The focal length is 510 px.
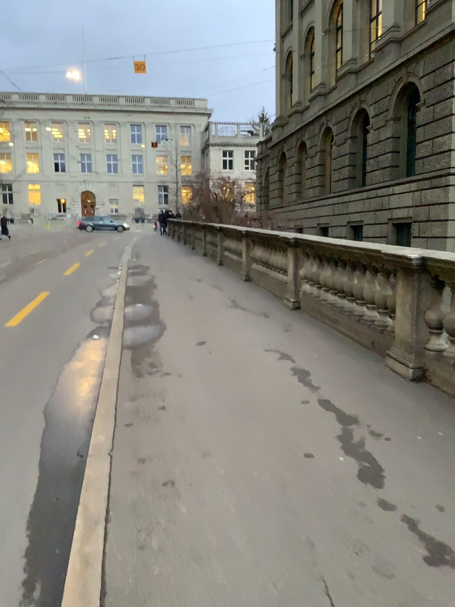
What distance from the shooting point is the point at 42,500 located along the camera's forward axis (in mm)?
2840

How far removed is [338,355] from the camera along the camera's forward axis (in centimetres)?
499

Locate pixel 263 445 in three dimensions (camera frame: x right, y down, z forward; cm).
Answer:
(23, 96, 325)

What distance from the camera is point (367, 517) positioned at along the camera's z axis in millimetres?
2461

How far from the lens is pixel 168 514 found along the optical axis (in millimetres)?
2541

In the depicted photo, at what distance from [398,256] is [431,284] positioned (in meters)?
0.47

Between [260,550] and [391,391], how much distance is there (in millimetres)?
2134

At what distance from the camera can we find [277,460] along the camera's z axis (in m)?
3.06

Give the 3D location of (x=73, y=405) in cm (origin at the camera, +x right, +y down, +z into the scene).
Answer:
(-128, 90, 422)

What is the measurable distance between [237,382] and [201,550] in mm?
2191

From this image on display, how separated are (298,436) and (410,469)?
747 millimetres

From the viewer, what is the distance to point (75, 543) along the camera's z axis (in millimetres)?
2354

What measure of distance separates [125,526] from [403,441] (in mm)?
1777

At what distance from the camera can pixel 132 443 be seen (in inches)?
131

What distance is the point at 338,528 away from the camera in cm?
239

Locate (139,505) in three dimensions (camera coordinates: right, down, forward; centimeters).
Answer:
(-45, 108, 263)

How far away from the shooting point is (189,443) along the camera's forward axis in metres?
3.31

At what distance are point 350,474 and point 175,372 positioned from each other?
7.34 feet
